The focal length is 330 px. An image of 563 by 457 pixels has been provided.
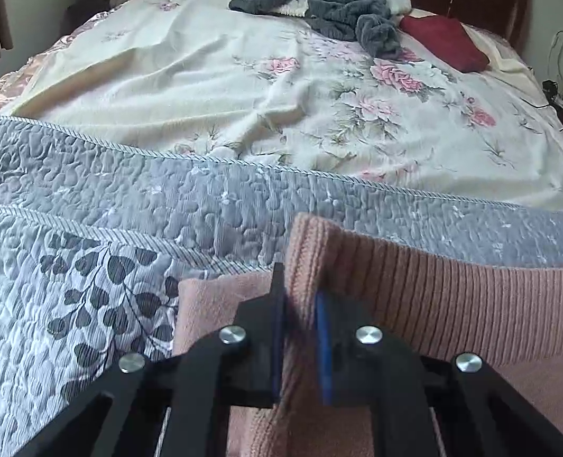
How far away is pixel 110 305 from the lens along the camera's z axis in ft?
0.844

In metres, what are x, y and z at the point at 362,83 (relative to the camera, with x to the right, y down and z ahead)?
(0.184, -0.329, 0.670)

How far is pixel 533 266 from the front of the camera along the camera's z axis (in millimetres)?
390

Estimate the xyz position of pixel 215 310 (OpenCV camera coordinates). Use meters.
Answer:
(-0.056, 0.070, 0.265)

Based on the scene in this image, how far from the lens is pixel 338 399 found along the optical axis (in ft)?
0.228

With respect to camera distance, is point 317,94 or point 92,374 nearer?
point 92,374

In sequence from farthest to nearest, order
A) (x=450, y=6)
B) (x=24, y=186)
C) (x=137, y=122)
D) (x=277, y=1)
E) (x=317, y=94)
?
(x=450, y=6) → (x=277, y=1) → (x=317, y=94) → (x=137, y=122) → (x=24, y=186)

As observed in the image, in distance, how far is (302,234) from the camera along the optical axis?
129mm

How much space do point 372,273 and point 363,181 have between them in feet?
1.097

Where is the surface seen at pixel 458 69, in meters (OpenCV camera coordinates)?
(0.610, -0.538, 0.899)

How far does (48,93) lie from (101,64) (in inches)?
4.75

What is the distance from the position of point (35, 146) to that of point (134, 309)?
11.70 inches

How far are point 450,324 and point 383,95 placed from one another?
2.145 feet

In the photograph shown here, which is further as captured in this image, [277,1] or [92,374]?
[277,1]

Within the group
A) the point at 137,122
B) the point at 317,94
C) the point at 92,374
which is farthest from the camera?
the point at 317,94

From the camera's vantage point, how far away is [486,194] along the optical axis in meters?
0.484

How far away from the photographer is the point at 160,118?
450 mm

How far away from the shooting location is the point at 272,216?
37.1 centimetres

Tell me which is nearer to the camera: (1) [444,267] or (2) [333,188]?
(1) [444,267]

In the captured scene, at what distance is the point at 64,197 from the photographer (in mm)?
334

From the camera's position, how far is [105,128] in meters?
0.405

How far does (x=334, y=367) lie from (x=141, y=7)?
3.658ft

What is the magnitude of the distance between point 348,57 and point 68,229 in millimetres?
737
